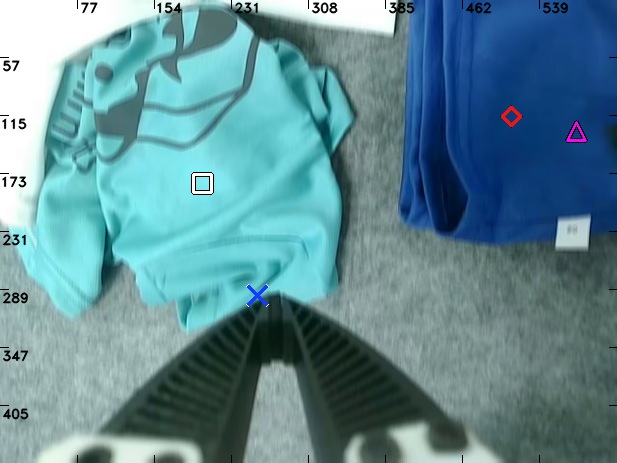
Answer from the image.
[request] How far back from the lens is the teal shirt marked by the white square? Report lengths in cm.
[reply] 24.5 centimetres
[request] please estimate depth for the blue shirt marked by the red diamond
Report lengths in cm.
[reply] 21.8 centimetres
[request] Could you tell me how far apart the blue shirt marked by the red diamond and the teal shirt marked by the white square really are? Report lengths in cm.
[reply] 16.6 centimetres
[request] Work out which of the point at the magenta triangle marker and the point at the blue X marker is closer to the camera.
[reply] The point at the magenta triangle marker
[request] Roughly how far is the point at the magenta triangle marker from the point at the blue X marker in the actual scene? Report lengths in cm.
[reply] 18.9 centimetres
